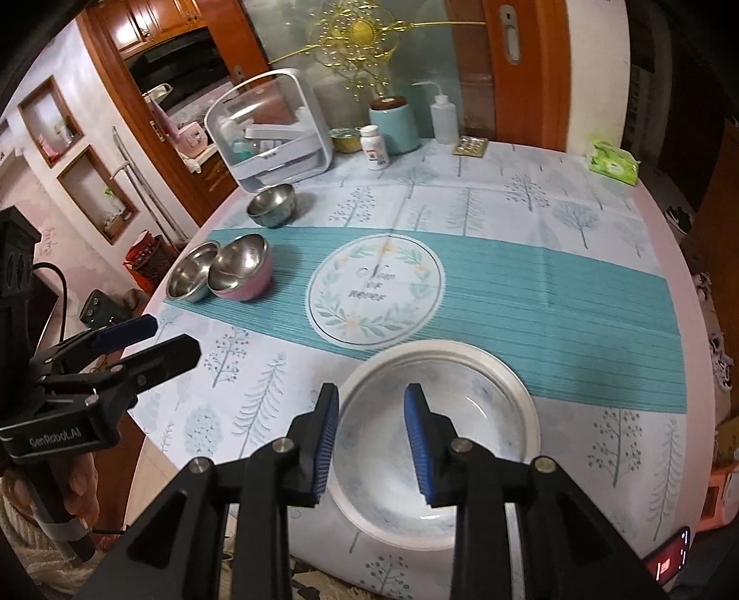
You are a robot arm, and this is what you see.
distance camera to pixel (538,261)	14.0 in
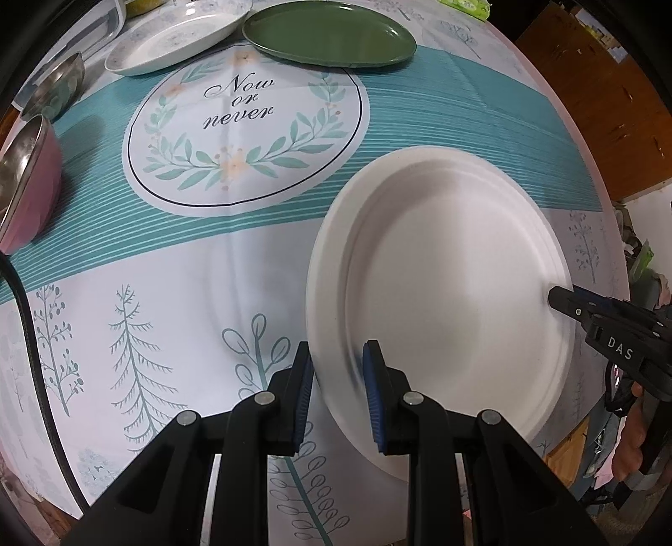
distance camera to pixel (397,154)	5.6 in
